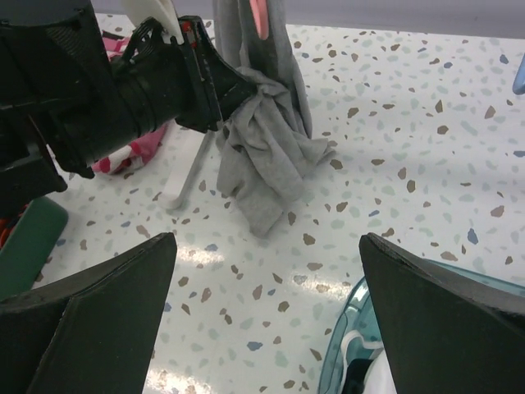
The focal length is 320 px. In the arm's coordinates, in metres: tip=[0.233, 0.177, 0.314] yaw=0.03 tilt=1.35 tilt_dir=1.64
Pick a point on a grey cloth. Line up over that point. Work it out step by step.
Grey cloth: pixel (268, 149)
Going straight down, the gripper lands at: (304, 321)
Gap right in the picture ≈ -0.030 m
Gap up in the picture ≈ 0.192 m
Picture right, in the arm's axes = (cos(yaw), sin(yaw)) = (cos(0.03), sin(0.03)) = (1.000, 0.030)
Picture up, in the arm's axes = (-sin(yaw), cos(yaw)) = (-0.030, 1.000)
Move = gap right × picture right + gap up × picture up = -0.030 × (1.000, 0.030) + 0.192 × (-0.030, 1.000) = (-0.036, 0.191) m
Target = tip + move = (0.233, 0.177) + (-0.036, 0.191) = (0.197, 0.368) m
Length of the move = √((-0.036)² + 0.191²) = 0.194 m
Lined up already (within 0.02 m)? 0.194 ≥ 0.02, so no
